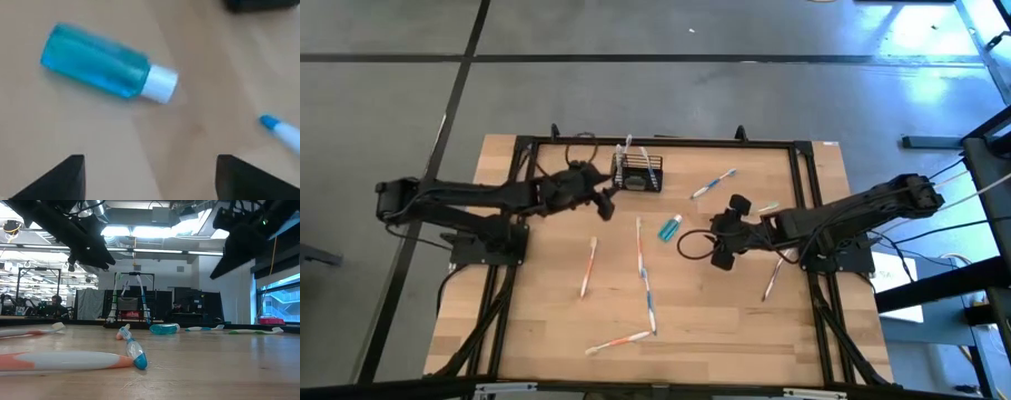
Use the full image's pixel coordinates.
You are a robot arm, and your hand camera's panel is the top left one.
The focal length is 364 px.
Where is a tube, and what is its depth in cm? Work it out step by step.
Location: (106, 64)
Endpoints: (47, 42), (172, 92)
Size in pixels = √((172 - 47)² + (92 - 42)²) = 135 px
Physical size ≈ 9.0 cm
Distance from the camera = focal length × physical size / size in pixels = 364 × 9.0 / 135 = 24.3 cm
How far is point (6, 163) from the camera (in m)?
0.218
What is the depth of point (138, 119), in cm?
24.9
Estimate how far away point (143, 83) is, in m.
0.241
